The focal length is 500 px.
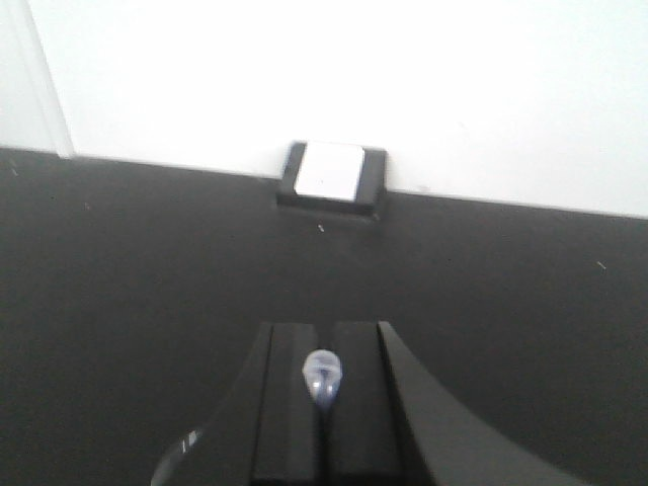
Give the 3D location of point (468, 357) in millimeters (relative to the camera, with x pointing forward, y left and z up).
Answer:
(483, -139, -127)

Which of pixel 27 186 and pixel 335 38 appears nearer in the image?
pixel 335 38

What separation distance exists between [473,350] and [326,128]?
1.300ft

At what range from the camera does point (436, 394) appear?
3.51 inches

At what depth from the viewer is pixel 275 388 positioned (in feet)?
0.305

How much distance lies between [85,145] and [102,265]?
0.364 metres

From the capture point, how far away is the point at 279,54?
704mm

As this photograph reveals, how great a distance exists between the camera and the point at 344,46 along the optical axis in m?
0.674

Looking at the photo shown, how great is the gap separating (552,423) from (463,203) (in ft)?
1.221

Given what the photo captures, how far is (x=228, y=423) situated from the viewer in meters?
0.083

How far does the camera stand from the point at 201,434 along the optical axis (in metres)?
0.077

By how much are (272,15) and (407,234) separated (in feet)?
1.139

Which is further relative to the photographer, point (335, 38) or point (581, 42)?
point (335, 38)

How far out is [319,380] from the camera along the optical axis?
96 mm

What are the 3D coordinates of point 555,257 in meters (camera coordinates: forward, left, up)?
(0.619, -0.285, -0.038)

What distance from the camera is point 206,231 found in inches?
26.79

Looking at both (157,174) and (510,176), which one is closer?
(510,176)

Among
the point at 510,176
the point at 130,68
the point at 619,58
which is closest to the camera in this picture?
the point at 619,58

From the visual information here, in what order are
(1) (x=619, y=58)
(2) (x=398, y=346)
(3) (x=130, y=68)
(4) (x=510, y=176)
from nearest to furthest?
(2) (x=398, y=346), (1) (x=619, y=58), (4) (x=510, y=176), (3) (x=130, y=68)

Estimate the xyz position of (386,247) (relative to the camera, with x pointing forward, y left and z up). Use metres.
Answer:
(0.642, -0.081, -0.027)

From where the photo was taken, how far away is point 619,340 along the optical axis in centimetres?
50.0

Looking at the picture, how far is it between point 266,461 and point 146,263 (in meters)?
0.585

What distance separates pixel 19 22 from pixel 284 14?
0.444 meters
